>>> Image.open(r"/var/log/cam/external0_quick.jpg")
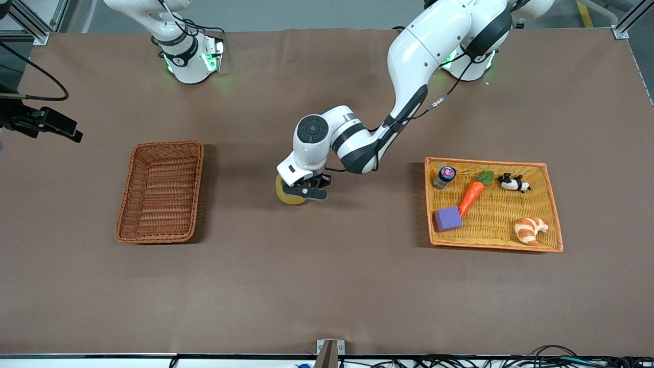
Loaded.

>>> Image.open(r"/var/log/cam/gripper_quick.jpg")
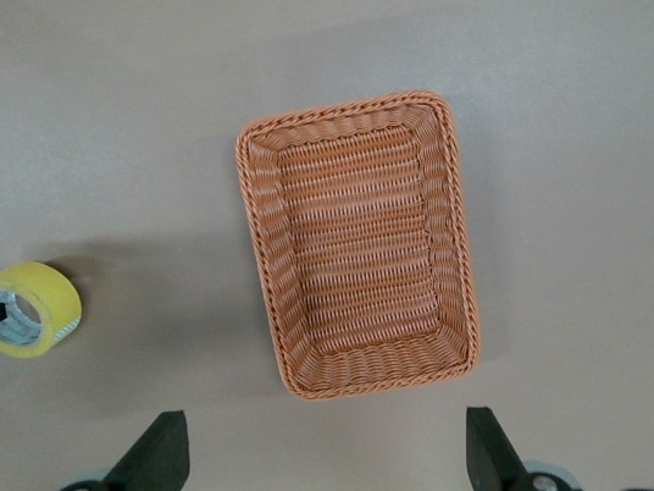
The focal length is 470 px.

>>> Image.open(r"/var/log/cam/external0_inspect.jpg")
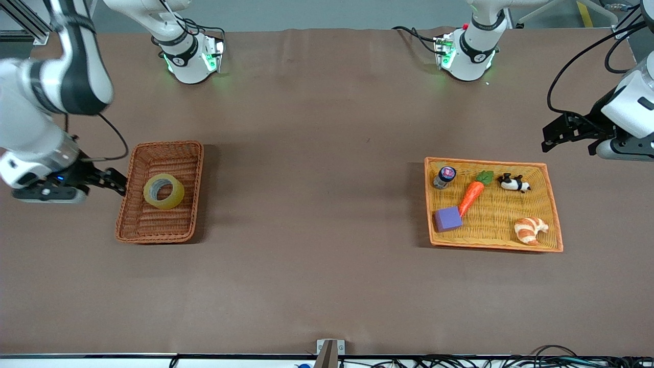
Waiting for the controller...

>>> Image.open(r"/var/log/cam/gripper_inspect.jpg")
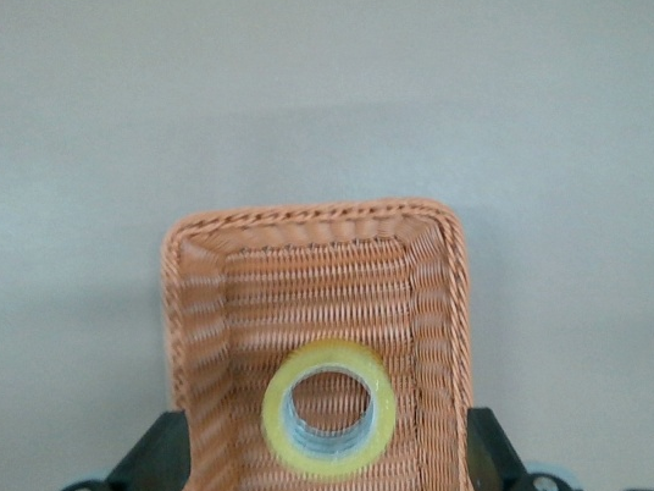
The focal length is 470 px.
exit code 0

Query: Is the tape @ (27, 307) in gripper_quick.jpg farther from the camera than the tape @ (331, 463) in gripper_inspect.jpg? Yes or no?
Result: Yes.
